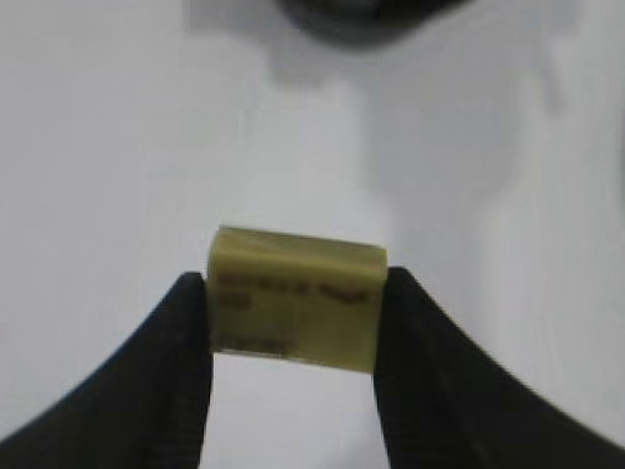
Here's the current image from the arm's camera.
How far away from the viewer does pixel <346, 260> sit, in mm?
107 millimetres

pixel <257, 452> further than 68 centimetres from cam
nope

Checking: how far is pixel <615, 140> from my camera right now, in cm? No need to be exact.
24 centimetres

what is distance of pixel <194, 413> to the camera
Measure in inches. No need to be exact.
4 inches

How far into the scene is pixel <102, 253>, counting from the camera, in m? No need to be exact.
0.26 metres

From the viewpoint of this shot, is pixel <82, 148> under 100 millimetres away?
nope

